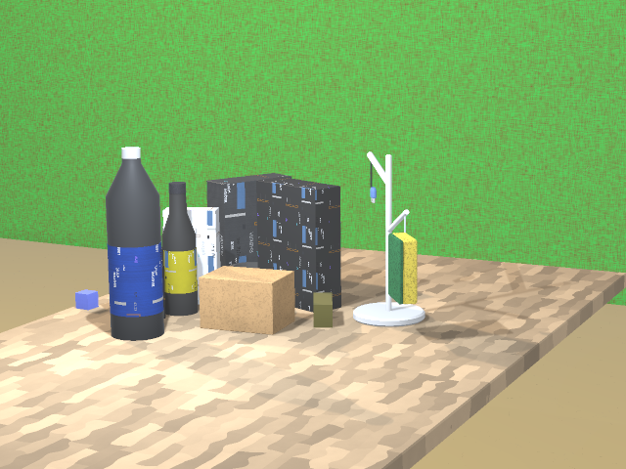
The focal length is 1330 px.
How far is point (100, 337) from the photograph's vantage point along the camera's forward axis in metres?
2.198

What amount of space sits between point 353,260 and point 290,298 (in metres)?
0.532

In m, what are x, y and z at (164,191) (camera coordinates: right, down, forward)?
(-0.692, -0.199, 6.226)

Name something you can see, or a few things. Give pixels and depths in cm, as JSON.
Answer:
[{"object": "box", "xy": [301, 235], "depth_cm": 234.1}]

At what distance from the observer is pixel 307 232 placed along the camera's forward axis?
2328 millimetres

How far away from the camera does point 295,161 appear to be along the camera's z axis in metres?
5.854

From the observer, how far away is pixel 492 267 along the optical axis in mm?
2695

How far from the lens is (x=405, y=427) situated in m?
1.742

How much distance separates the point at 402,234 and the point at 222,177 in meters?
3.936

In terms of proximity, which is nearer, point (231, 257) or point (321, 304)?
point (321, 304)

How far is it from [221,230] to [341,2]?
324.1 cm

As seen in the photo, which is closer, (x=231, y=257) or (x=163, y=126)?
(x=231, y=257)

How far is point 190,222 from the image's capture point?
7.637ft

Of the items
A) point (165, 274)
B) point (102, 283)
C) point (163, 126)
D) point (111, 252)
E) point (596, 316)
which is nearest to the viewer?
point (111, 252)

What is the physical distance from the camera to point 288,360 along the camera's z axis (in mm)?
2056

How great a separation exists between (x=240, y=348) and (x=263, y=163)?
3.846m

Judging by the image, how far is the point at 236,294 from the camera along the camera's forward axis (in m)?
2.212

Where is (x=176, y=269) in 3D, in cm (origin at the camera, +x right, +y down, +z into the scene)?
(-23.7, 6.0, 231.7)
